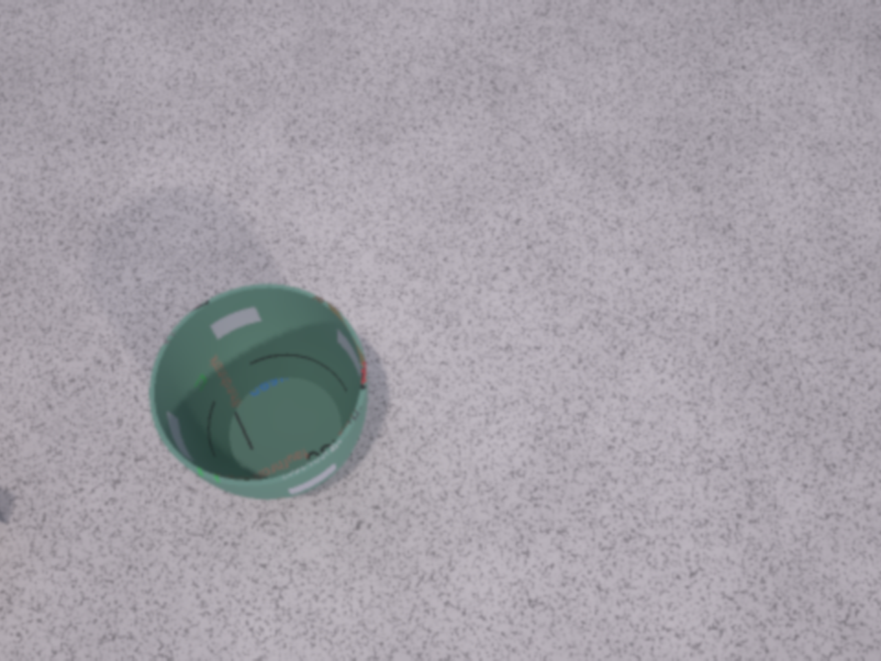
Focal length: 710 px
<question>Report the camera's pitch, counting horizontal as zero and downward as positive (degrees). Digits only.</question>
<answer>64</answer>
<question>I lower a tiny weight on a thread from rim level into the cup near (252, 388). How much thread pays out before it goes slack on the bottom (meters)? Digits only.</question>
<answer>0.055</answer>
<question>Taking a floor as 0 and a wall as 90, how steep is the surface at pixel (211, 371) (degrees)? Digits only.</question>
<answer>76</answer>
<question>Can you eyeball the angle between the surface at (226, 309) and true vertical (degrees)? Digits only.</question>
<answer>2</answer>
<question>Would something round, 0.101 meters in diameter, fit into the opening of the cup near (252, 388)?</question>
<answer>no</answer>
